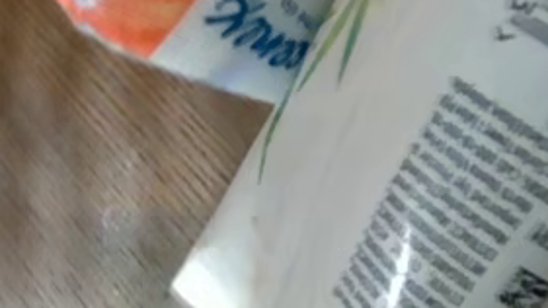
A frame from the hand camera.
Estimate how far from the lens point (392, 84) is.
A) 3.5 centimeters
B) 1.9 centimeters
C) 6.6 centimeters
C
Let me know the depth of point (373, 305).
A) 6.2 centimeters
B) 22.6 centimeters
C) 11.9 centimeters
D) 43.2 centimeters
A
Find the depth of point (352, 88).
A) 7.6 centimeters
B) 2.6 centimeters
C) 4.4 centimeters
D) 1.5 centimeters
A
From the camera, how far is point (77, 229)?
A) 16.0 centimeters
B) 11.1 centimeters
A
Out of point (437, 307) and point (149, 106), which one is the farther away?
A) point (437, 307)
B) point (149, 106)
B
